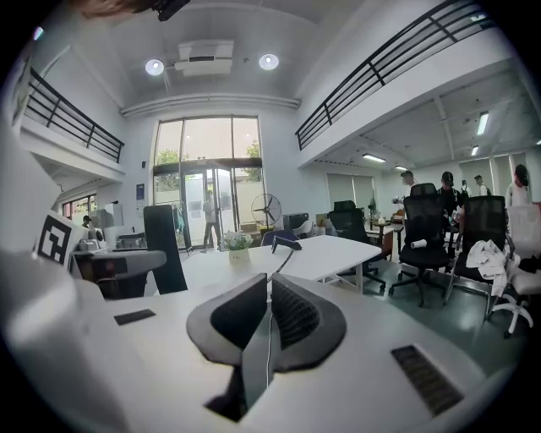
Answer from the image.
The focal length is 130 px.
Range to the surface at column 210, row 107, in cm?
Approximately 315.6 cm.

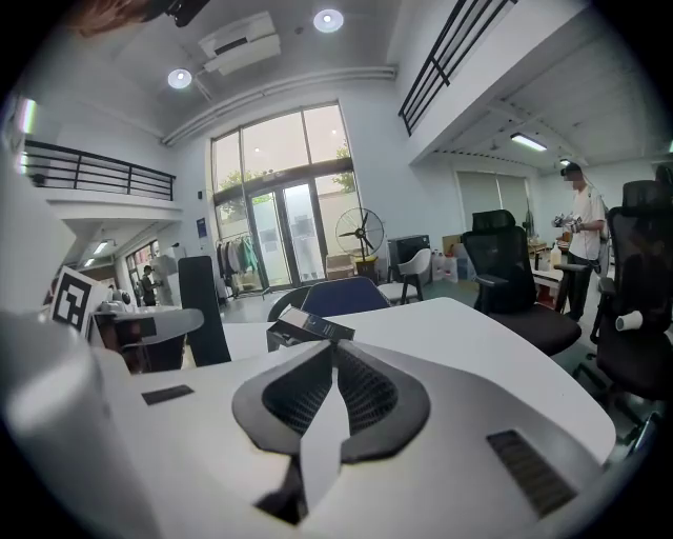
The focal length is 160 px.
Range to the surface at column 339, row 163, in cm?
Approximately 304.4 cm.

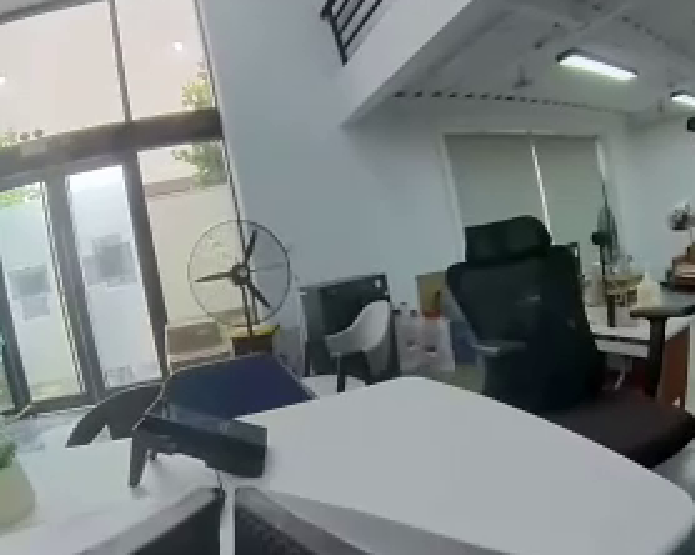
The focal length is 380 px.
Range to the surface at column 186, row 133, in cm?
Approximately 328.8 cm.

